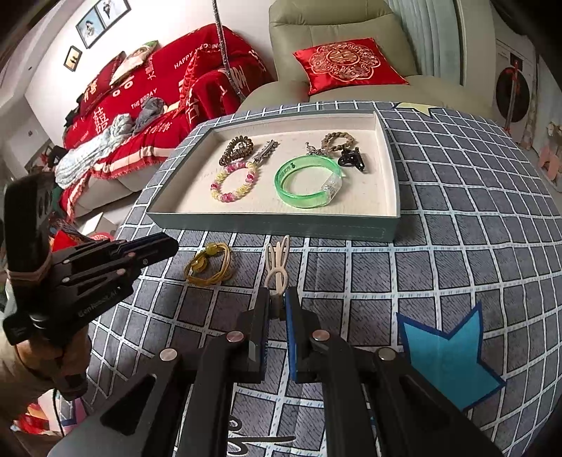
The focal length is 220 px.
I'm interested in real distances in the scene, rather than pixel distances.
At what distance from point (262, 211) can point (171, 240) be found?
0.330 feet

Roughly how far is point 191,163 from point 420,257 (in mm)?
340

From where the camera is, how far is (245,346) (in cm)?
7.3

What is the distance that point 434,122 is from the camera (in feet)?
0.866

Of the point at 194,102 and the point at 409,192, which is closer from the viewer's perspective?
the point at 409,192

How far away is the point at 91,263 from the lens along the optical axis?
0.144 metres

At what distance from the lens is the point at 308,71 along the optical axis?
72.4cm

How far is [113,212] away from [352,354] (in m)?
1.990

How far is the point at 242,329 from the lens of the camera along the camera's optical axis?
82mm

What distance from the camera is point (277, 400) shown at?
127mm

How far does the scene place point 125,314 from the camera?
0.683 feet

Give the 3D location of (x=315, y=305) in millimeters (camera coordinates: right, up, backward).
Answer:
(32, -51, -163)

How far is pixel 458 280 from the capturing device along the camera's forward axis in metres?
0.133

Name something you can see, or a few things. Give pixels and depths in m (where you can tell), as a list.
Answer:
- cream bunny-ear clip (277,264): 0.143 m
- yellow hair tie (208,267)
- grey tray (274,224): 0.196 m

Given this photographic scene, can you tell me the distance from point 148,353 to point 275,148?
0.311m

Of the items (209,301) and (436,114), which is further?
(436,114)

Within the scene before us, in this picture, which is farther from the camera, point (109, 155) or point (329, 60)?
point (109, 155)

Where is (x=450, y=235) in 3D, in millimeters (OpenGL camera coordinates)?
(169, 5, -158)
